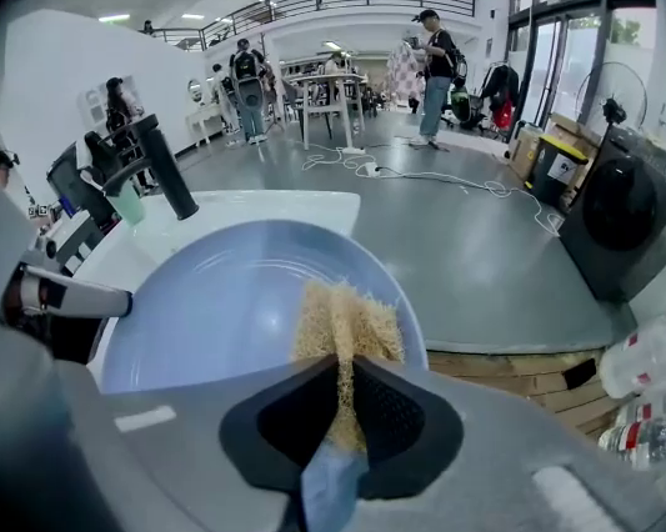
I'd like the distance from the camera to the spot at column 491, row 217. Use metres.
0.947 m

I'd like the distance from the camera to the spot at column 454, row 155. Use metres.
1.619 m

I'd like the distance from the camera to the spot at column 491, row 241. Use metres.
0.826 m

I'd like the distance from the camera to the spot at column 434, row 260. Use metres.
0.792 m

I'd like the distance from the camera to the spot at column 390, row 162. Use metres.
1.476 m

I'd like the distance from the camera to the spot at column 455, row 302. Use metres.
0.649 m

